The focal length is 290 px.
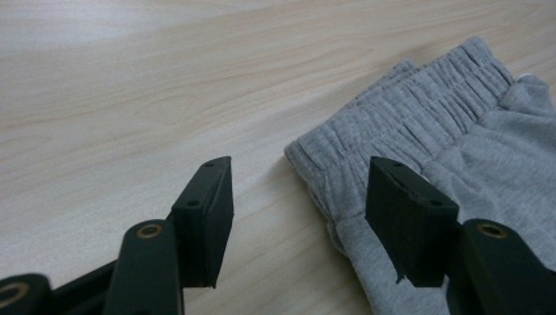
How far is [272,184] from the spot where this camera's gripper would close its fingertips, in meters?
0.045

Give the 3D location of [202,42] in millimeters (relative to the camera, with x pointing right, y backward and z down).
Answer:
(-46, -173, -70)

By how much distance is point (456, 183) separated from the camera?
0.573 ft

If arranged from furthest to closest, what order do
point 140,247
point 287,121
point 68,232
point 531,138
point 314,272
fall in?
point 531,138, point 287,121, point 314,272, point 68,232, point 140,247

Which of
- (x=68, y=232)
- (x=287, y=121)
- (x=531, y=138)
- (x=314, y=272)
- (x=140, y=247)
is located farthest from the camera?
(x=531, y=138)

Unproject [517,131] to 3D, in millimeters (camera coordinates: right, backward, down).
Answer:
(166, -196, -18)

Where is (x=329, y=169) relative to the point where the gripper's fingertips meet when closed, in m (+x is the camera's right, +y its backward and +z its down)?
(0.017, -0.034, -0.001)

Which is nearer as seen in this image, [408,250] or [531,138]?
[408,250]

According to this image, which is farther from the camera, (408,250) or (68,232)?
(68,232)

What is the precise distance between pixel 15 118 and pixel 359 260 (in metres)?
0.174

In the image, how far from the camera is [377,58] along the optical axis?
208mm

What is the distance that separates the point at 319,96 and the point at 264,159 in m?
0.058

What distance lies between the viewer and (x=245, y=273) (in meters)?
0.139

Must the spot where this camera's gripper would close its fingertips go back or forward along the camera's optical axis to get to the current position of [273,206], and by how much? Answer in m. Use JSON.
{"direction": "forward", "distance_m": 0.039}

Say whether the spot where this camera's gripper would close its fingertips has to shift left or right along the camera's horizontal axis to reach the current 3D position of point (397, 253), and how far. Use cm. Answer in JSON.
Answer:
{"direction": "right", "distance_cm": 2.5}

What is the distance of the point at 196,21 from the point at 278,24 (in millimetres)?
55

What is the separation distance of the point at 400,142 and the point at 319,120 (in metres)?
0.052

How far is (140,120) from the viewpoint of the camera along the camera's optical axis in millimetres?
148

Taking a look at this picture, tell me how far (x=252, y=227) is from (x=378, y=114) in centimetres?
10.1

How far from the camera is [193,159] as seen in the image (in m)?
0.149

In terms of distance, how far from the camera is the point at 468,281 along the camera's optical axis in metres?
0.062

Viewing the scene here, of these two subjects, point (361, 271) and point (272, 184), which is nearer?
point (361, 271)

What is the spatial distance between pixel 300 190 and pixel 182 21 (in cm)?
12.6

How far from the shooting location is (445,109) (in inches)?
7.52

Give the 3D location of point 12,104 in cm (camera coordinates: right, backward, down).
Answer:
(-12.6, -13.5, -2.5)

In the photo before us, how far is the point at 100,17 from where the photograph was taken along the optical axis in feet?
0.527

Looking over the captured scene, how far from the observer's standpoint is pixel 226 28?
7.14 inches
